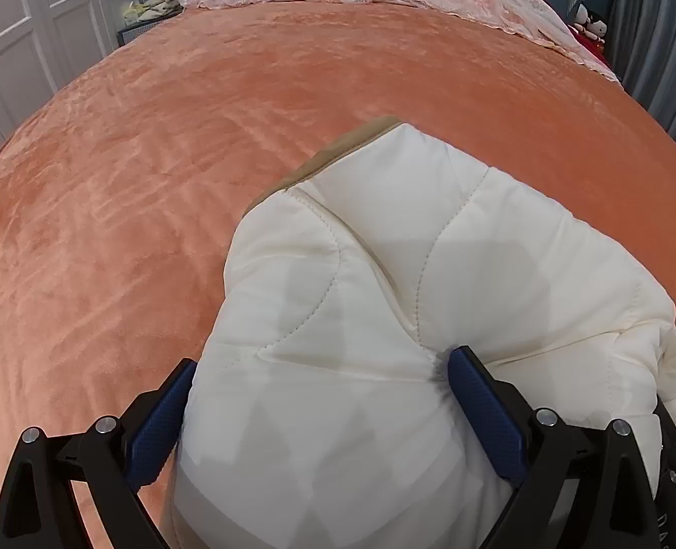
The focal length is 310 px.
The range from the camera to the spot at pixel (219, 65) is 34 centimetres.
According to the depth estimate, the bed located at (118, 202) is 19 centimetres from the camera.
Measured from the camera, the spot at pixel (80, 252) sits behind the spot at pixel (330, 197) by 5 centimetres.
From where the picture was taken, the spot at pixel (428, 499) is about 8 centimetres away.
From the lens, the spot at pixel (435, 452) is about 9 centimetres away.
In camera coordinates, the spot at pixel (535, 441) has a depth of 6 centimetres.
